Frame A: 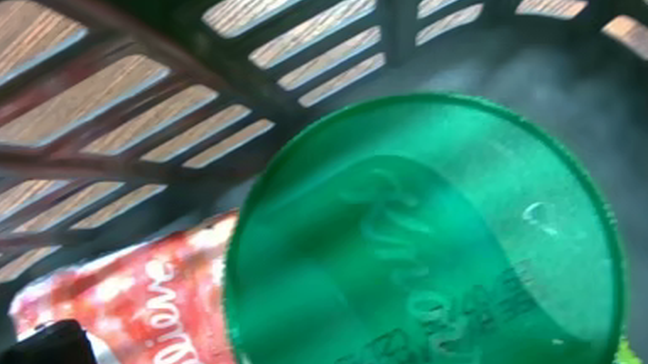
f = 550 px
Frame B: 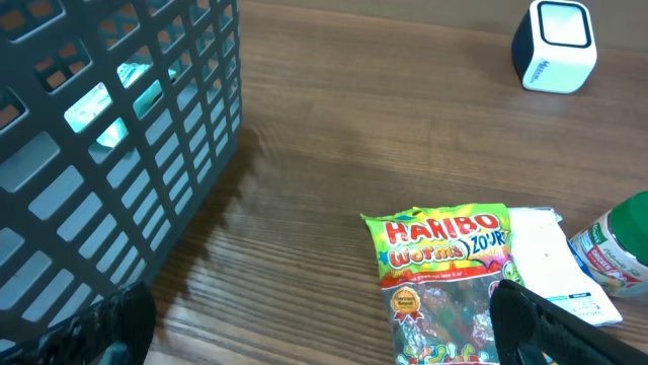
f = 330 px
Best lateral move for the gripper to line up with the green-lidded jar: right.
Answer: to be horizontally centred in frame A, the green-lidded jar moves left.
